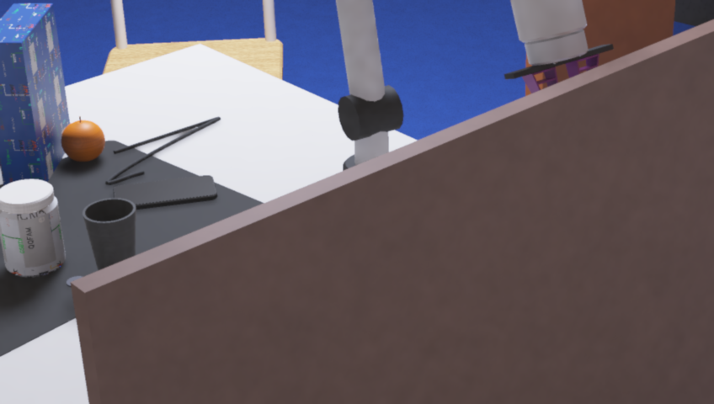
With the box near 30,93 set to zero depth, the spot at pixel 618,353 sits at -46 cm.
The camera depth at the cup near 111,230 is 171 cm.
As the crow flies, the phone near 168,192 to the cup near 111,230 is 25 cm.
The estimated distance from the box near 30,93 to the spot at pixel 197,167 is 26 cm.
